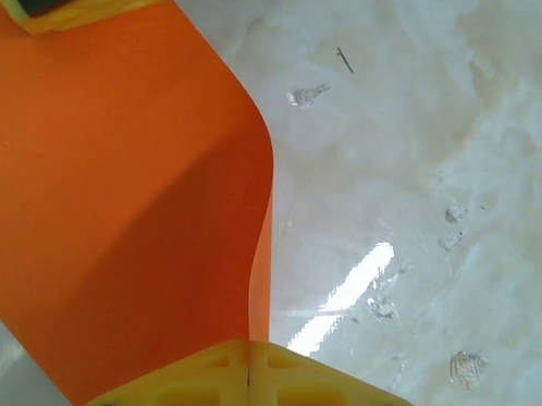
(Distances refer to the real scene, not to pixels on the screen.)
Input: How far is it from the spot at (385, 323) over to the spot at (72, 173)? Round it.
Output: I'd say 11cm.
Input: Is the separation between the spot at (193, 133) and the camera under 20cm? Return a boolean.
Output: True
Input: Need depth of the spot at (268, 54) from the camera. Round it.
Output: Estimated at 14cm.
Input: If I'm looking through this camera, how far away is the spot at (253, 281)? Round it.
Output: Maybe 14cm.
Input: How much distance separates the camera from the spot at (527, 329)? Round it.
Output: 17cm from the camera.
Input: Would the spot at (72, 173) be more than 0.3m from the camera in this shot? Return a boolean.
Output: False
